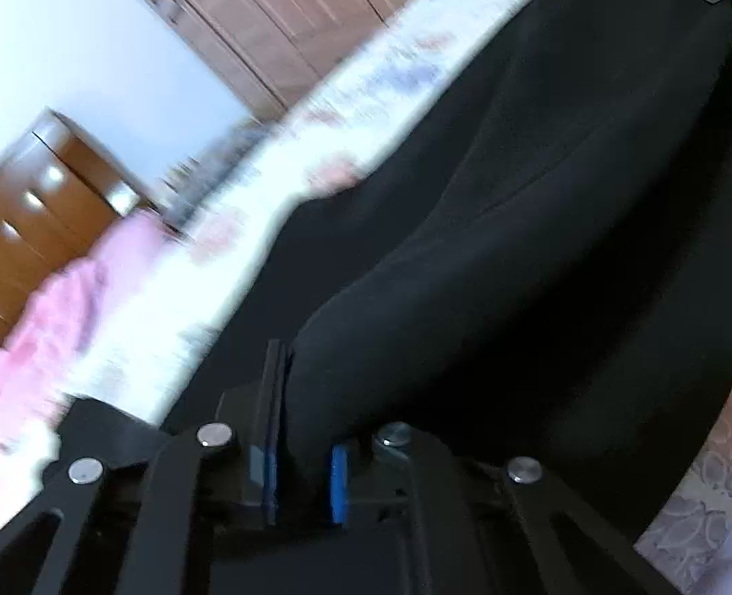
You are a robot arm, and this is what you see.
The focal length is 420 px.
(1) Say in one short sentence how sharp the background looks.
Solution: The background is blurry and out of focus.
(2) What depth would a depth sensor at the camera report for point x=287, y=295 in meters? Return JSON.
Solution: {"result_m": 0.275}
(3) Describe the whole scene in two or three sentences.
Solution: A gripper with dark jaws is holding a piece of black fabric above or on a bed with a white floral cover. Behind it are some pink fabric, brown wooden furniture and a pale blue wall. The view is tilted, so the room appears at an angle.
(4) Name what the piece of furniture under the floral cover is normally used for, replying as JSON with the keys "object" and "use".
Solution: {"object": "bed", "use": "sleeping or resting"}
